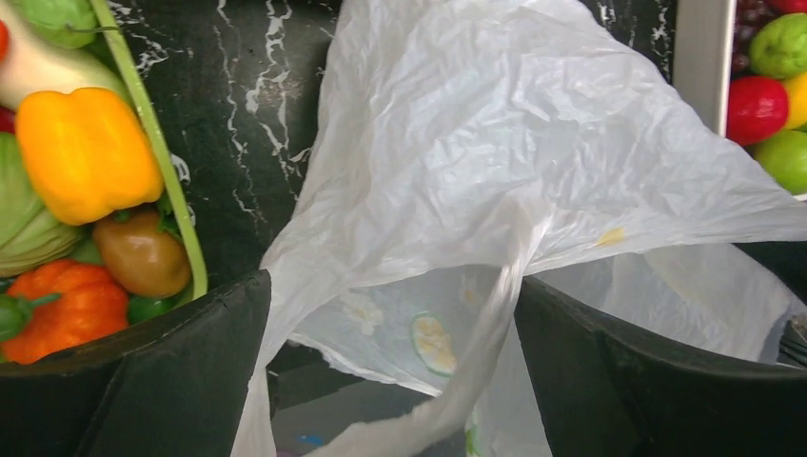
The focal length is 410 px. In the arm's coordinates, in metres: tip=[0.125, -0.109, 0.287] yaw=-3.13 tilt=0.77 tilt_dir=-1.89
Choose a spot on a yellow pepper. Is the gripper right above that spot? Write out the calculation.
Yellow pepper: at (85, 147)
Where the gripper would land: (308, 208)
Gap right in the image ≈ -0.144 m
Gap up in the image ≈ 0.054 m
Image right, in the arm's axes = (cos(yaw), sin(yaw)) = (cos(-3.13), sin(-3.13)) = (-1.000, -0.012)
Image up, in the arm's axes = (-sin(yaw), cos(yaw)) = (0.012, -1.000)
Move = gap right × image right + gap up × image up = -0.144 × (-1.000, -0.012) + 0.054 × (0.012, -1.000) = (0.145, -0.052) m
Target = tip + move = (0.125, -0.109) + (0.145, -0.052) = (0.270, -0.161) m
Distance to move = √(0.145² + (-0.052)²) = 0.154 m
Lined up (within 0.02 m)? 0.154 ≥ 0.02, so no
